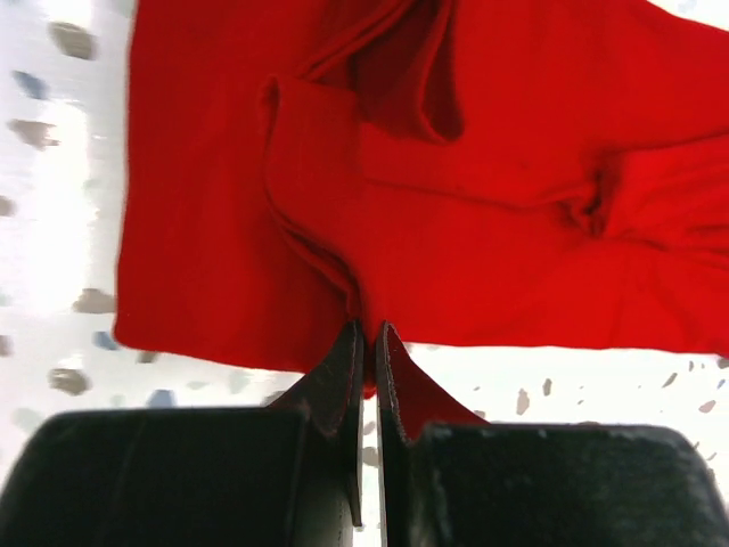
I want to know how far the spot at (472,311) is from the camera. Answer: From where the picture was taken, the spot at (472,311) is about 25.7 cm away.
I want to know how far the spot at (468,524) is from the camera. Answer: From where the picture was taken, the spot at (468,524) is about 2.9 cm away.
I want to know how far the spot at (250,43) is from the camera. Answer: From where the picture was taken, the spot at (250,43) is about 18.3 cm away.
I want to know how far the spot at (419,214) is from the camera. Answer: From where the picture was taken, the spot at (419,214) is about 23.4 cm away.
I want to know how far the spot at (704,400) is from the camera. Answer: From where the picture was taken, the spot at (704,400) is about 36.3 cm away.
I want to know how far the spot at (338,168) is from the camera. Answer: From where the picture was taken, the spot at (338,168) is about 19.3 cm away.
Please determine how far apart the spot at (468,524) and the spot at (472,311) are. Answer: The distance separating the spot at (468,524) and the spot at (472,311) is roughly 23.3 cm.
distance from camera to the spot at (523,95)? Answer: The distance between the lens and the spot at (523,95) is 23.2 cm.
